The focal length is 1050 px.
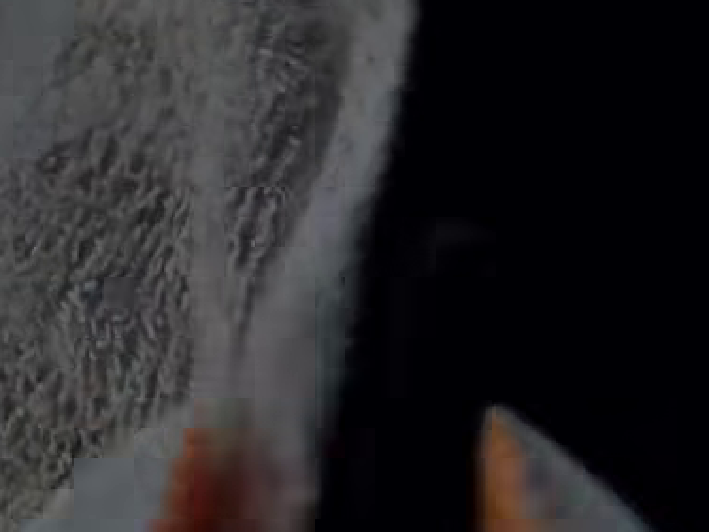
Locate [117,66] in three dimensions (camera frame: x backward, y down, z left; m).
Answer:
(-0.145, -0.029, 0.034)

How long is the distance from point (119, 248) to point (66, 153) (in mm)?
17

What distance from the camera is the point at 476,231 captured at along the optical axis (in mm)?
135

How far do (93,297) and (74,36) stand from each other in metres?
0.041

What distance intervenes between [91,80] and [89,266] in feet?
0.091

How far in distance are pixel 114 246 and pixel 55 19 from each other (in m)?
0.040

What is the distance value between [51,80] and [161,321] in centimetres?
4.2

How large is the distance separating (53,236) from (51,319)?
0.46 inches

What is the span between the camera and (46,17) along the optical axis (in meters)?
0.153

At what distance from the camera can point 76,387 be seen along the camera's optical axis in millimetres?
138

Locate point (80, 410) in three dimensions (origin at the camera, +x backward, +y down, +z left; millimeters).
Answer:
(-137, 20, 37)

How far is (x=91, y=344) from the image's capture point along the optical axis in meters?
0.139

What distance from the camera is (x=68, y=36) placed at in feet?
0.492

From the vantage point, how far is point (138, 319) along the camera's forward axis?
13.7 cm

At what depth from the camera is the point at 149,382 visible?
136 millimetres

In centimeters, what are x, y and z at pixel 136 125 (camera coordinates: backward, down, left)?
(-14.1, -2.0, 3.0)

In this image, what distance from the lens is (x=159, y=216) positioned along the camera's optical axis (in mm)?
138

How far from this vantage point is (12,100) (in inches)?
5.88
